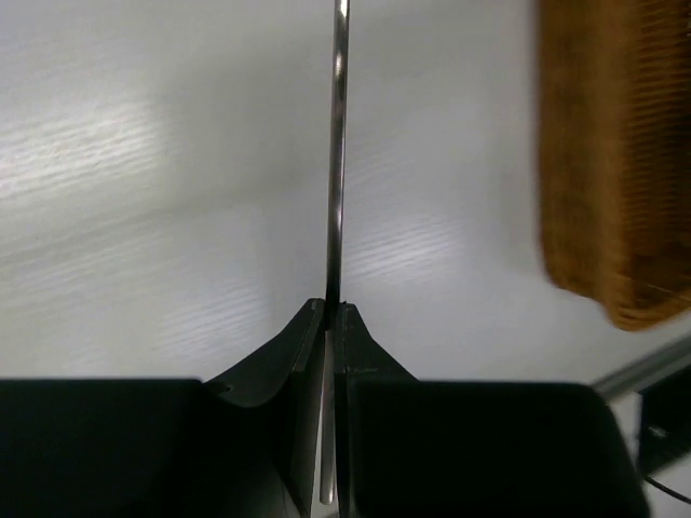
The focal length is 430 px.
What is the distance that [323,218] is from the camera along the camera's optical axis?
230mm

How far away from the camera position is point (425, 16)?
0.713 feet

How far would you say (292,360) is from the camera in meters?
0.09

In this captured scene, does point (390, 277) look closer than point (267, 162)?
No

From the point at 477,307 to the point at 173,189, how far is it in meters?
0.20

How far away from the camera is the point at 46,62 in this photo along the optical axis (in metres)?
0.17

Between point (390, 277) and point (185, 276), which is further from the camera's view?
point (390, 277)

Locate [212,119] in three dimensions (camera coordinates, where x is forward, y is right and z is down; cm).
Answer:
(19.8, -6.2, -6.7)

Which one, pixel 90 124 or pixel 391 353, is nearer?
pixel 90 124

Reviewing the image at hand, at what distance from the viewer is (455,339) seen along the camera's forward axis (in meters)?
0.29

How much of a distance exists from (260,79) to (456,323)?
189mm

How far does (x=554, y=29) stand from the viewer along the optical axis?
8.94 inches

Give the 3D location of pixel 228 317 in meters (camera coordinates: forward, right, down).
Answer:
(0.228, -0.063, 0.030)

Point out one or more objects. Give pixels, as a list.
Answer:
- thin dark chopstick (338, 162)

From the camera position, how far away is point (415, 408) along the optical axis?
33 mm

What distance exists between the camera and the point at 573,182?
241 millimetres

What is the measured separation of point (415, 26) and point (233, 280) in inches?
6.36

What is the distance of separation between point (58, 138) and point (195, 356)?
0.12 metres
